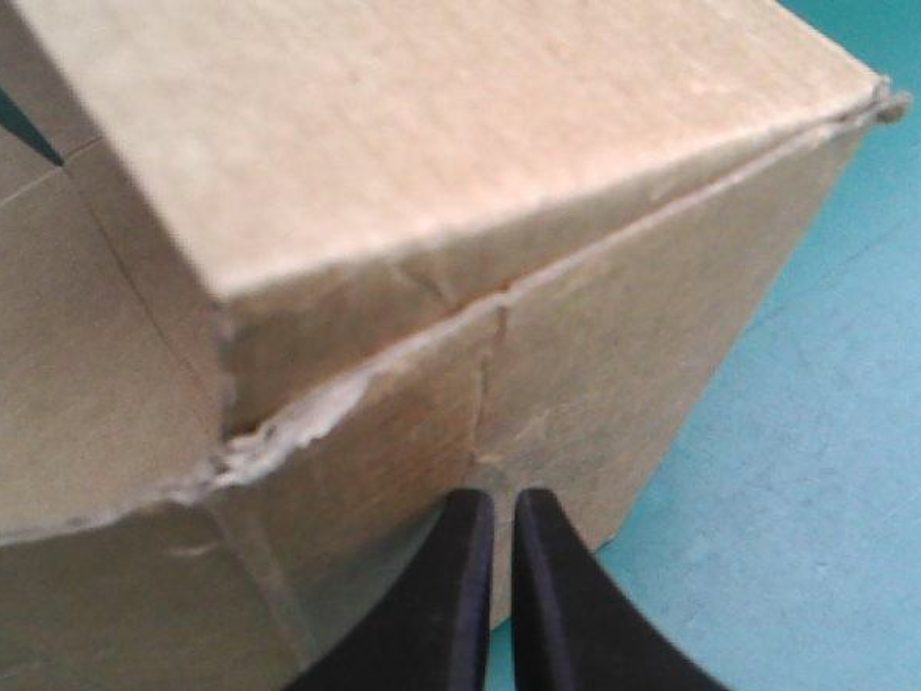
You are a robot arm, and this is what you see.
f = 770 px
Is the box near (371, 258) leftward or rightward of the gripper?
Left
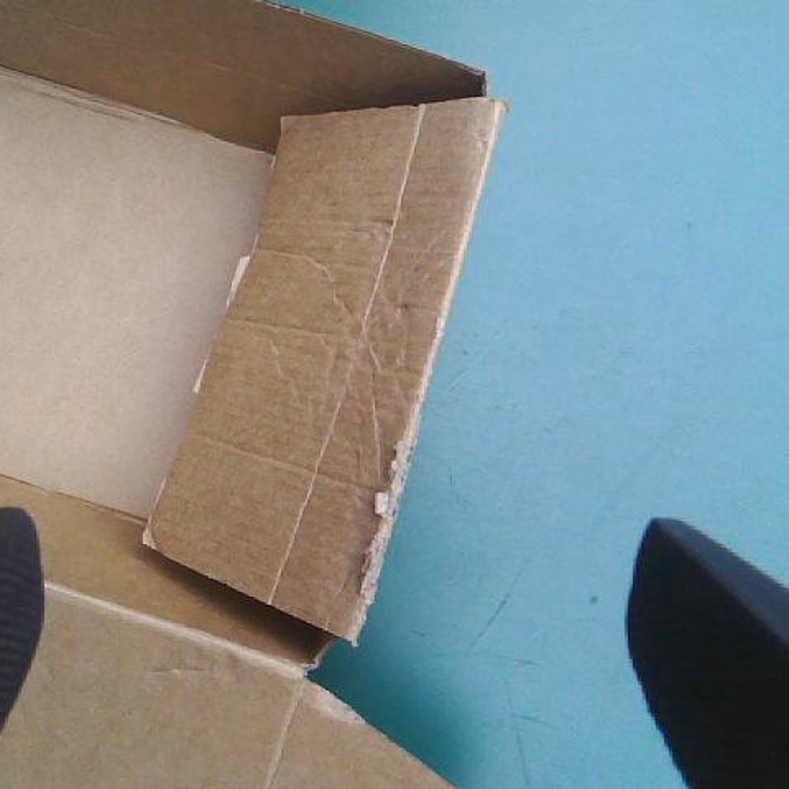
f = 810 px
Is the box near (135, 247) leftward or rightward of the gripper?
Left
